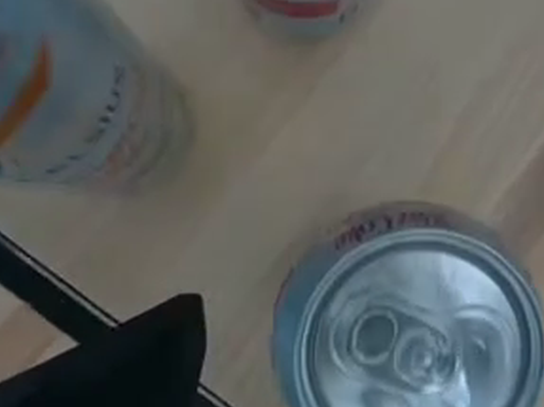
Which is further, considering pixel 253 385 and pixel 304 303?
pixel 253 385

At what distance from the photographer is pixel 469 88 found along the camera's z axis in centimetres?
24.5

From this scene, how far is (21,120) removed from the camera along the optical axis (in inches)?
4.71

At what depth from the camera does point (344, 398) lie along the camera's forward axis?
4.95 inches

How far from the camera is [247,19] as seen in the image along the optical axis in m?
0.25

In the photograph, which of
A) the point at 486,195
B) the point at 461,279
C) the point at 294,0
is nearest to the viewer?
the point at 461,279

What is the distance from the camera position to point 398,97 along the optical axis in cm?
24.6

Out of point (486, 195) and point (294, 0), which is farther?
point (486, 195)

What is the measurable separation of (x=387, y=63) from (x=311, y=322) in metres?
0.15

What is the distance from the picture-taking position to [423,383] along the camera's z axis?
0.401 ft

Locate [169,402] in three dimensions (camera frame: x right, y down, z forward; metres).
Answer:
(-0.015, 0.029, 0.093)

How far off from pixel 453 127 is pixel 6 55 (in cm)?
18.2

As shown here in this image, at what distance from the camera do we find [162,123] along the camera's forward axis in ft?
0.67

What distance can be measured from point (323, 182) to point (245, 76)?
5.2cm

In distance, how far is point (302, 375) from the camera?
0.13 metres

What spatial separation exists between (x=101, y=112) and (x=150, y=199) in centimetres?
10.3

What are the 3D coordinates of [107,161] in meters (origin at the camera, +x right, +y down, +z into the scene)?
(-0.043, -0.011, 0.176)
